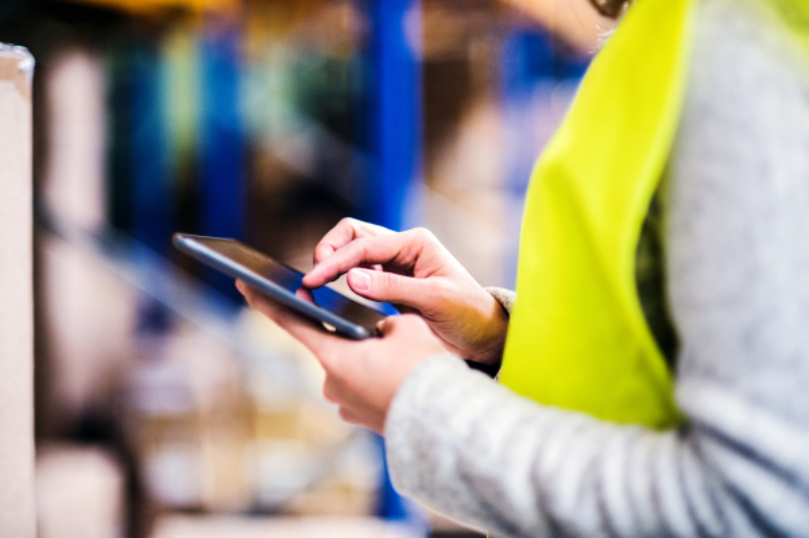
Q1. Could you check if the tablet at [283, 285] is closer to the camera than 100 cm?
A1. Yes.

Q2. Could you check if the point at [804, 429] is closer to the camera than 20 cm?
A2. No.

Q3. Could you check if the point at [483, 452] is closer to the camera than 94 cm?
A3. Yes.

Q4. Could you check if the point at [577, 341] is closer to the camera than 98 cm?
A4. Yes.

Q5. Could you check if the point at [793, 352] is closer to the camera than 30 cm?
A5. No.

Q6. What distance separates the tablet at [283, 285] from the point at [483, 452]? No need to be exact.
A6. 21 cm.

